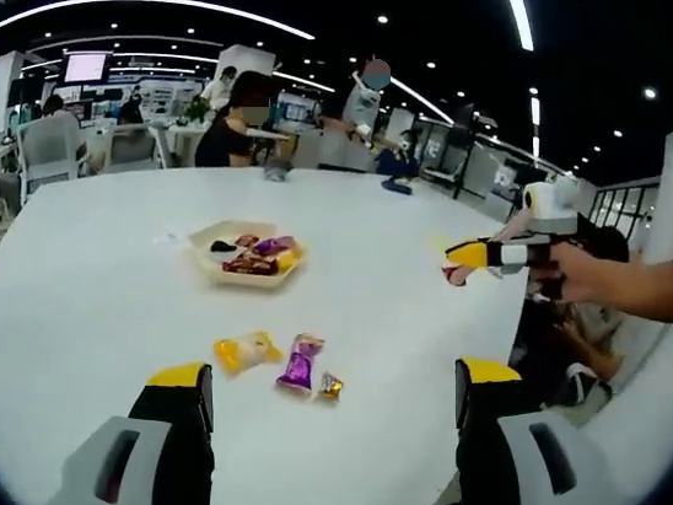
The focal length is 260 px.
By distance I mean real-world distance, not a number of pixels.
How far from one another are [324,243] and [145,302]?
406 mm

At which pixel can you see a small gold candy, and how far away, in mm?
(329, 386), 267 mm

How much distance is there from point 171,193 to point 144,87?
5964mm

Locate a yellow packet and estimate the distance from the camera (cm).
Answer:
[246,348], 27.2 cm

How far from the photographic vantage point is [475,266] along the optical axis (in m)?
0.272

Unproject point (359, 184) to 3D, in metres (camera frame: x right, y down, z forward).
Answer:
(0.118, -0.346, 1.304)

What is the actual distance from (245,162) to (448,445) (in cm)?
123.7

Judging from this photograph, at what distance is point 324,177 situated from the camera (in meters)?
1.273

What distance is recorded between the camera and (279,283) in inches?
16.79

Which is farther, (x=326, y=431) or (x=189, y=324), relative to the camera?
(x=189, y=324)

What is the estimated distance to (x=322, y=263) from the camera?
1.712 feet

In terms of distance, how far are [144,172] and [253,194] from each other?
1.578 ft

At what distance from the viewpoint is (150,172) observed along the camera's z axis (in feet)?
2.513

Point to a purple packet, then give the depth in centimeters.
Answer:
(300, 364), 27.6 centimeters

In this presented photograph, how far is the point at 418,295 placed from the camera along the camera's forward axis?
0.499 metres

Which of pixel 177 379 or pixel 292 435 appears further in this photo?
pixel 292 435

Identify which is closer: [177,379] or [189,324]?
[177,379]

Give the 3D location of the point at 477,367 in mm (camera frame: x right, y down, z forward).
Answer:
(60, 50, 92)

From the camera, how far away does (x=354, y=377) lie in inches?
11.63

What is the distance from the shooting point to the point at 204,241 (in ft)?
1.455
